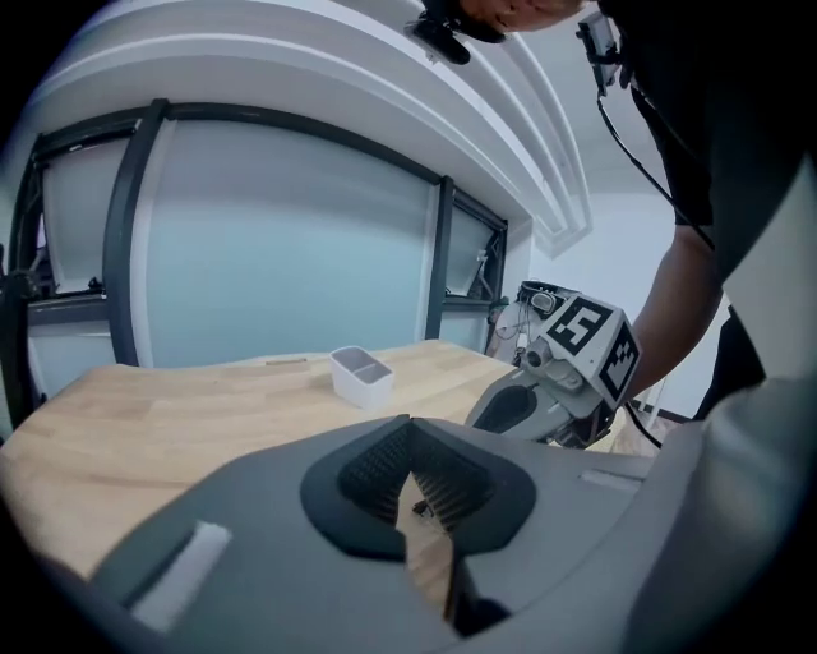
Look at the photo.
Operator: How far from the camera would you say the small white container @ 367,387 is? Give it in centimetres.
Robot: 34.9 centimetres
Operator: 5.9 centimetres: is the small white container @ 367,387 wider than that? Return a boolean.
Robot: true
